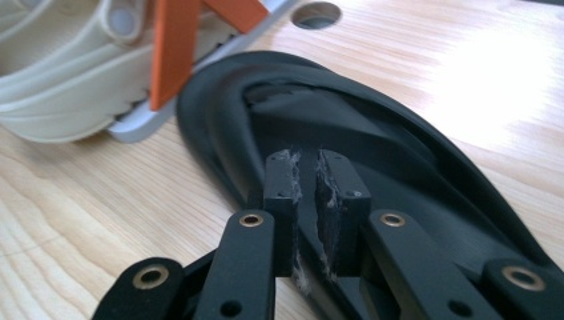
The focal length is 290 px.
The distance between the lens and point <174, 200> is 0.186 meters.
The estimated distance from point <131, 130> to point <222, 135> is 0.082 meters.
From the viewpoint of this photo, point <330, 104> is 0.196 meters away.
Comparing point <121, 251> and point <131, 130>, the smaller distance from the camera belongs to point <121, 251>.
